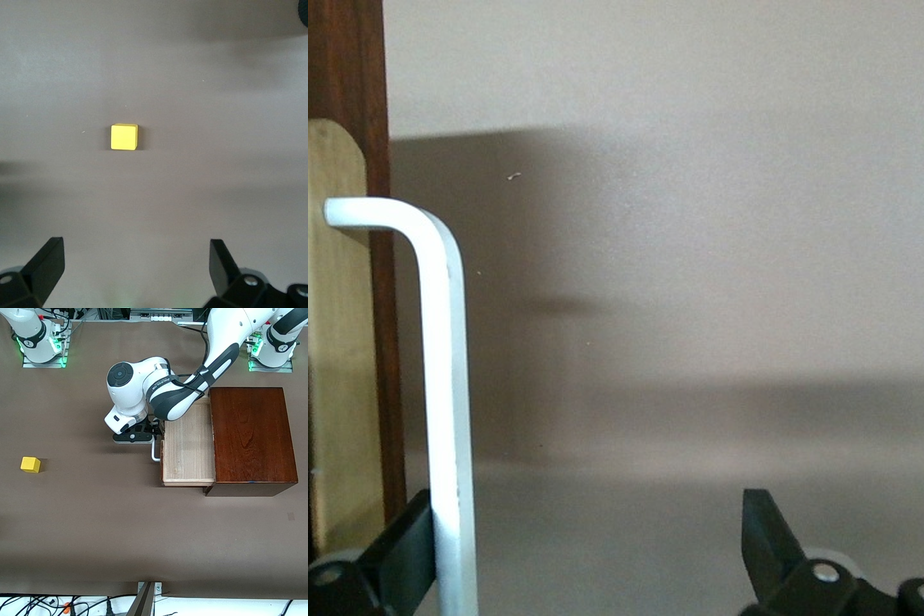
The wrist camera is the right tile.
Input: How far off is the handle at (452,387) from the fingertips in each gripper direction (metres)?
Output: Left: 0.035m, up: 0.046m and back: 0.033m.
